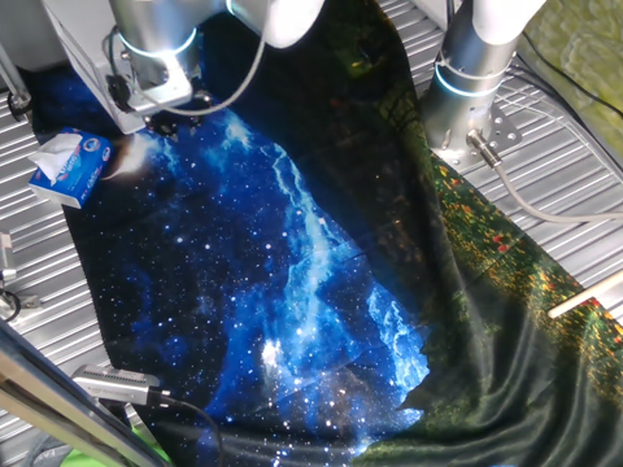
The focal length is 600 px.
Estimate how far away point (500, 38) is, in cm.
96.0
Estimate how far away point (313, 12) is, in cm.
73.4
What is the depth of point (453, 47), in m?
1.018
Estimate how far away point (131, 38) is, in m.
0.737
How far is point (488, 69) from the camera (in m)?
1.022
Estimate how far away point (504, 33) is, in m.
0.949
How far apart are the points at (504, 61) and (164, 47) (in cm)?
58.1
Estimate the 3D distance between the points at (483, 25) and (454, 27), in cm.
7.4
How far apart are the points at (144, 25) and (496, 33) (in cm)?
55.0
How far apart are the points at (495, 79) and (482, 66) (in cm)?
5.4
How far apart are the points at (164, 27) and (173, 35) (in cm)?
2.2
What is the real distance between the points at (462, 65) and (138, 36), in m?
0.558
